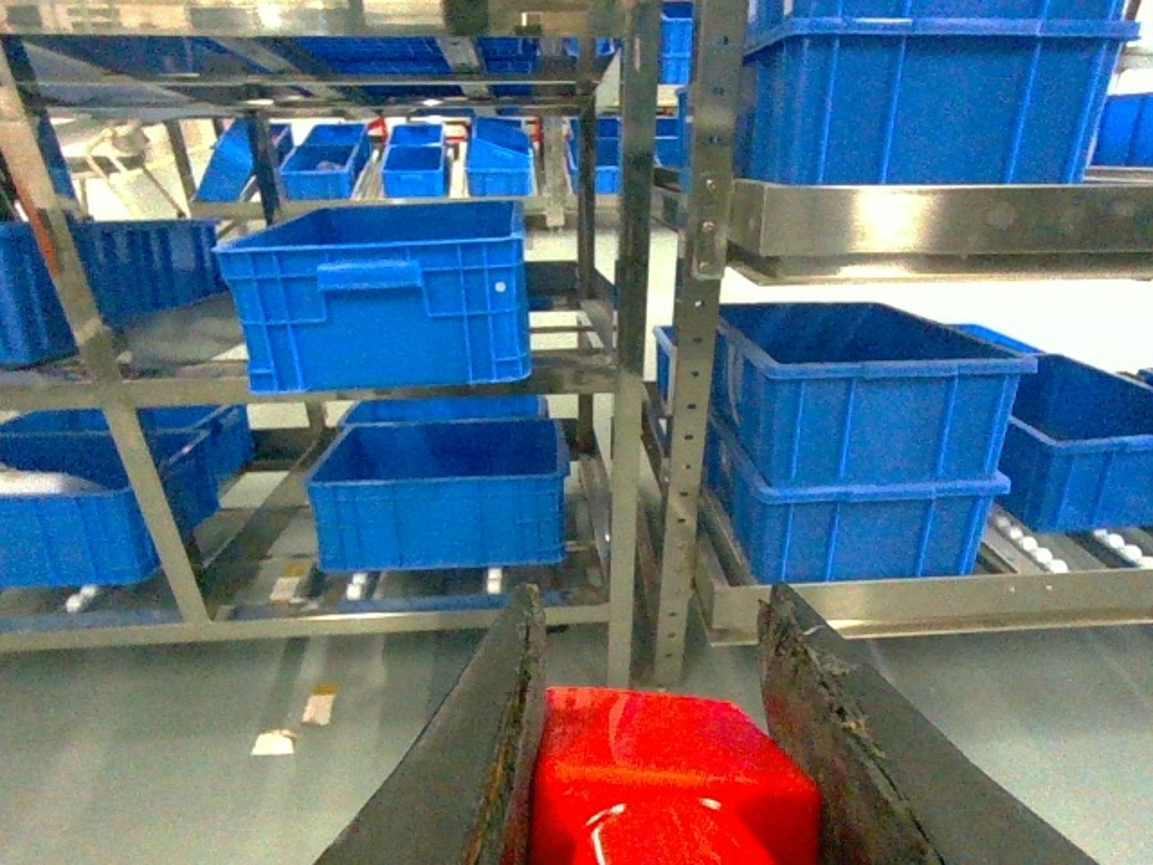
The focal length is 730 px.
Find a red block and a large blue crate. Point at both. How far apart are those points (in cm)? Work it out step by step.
Red block: at (654, 779), depth ≈ 7.7 cm
Large blue crate: at (354, 296), depth ≈ 76.4 cm
Offset in the image plane ≈ 32.1 cm
Depth offset = 76.4 - 7.7 = 68.7 cm
Total distance = √(offset in the image plane² + depth offset²) = √(32.1² + 68.7²) = 75.8 cm
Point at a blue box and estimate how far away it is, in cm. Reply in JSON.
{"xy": [1090, 478], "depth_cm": 117.7}
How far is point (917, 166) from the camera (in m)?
0.744
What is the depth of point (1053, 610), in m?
1.089
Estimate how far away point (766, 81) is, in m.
0.779
